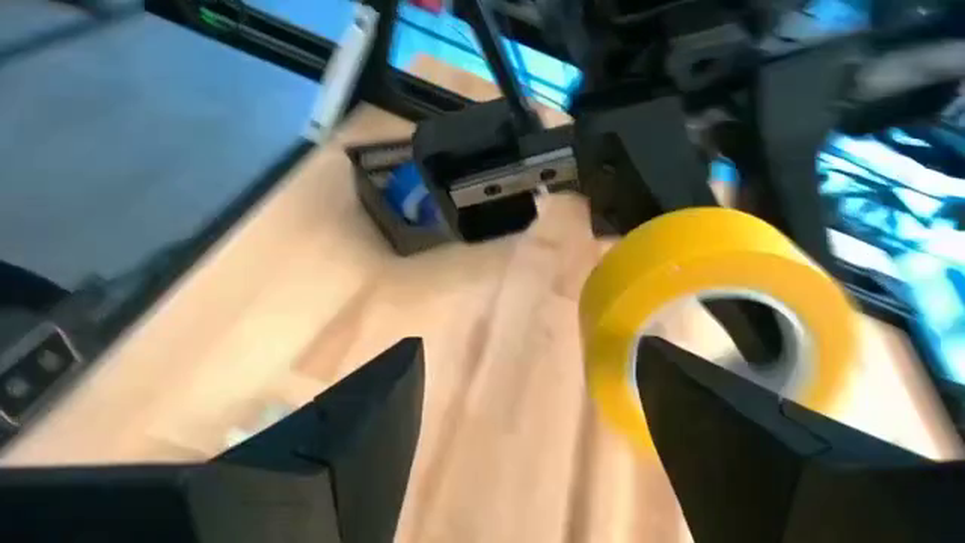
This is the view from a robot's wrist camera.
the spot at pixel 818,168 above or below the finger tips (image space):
above
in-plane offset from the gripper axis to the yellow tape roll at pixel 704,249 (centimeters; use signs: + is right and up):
3.9, 2.1
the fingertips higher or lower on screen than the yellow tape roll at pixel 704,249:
lower
